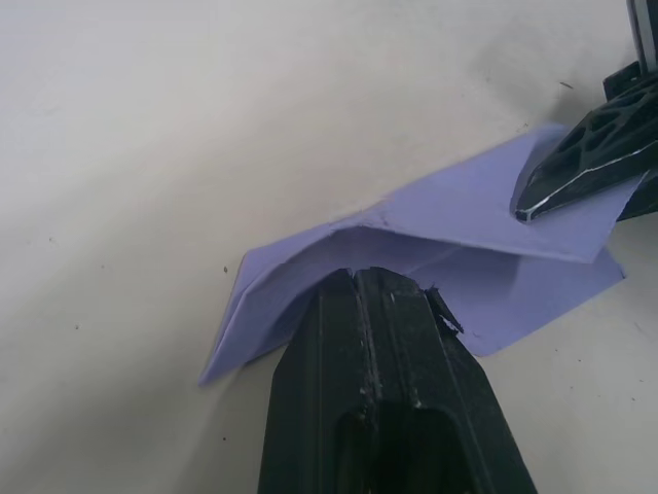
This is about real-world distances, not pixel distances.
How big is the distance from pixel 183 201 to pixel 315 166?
4.3 centimetres

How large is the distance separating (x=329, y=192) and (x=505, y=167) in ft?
0.195

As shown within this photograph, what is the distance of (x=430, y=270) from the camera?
4.12 inches

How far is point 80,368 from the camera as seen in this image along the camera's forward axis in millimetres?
89

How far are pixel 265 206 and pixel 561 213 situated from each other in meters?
0.087

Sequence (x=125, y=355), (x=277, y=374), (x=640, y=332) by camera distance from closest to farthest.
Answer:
(x=277, y=374), (x=125, y=355), (x=640, y=332)

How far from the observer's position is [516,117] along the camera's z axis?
171 mm

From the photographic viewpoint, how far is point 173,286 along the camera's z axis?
102mm

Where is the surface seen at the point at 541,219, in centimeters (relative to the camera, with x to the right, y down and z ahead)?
(6.1, -0.8, 11.5)

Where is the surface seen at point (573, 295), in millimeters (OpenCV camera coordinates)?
(73, 15, 120)

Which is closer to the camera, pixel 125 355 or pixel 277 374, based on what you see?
pixel 277 374

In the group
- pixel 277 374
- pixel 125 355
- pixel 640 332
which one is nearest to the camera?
pixel 277 374

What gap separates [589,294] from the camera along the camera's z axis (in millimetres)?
124

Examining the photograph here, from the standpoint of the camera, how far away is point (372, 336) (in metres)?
0.065

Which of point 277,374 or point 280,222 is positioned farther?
point 280,222

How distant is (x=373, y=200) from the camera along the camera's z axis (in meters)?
0.130

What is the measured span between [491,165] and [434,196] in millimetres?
32

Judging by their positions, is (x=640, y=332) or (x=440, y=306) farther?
(x=640, y=332)

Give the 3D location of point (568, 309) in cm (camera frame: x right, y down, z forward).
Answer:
(7.0, 1.8, 11.8)

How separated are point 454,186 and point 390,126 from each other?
4.2 centimetres

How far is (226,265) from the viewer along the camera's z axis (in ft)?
0.355

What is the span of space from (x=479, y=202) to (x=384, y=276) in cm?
5.5

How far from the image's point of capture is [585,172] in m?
0.118
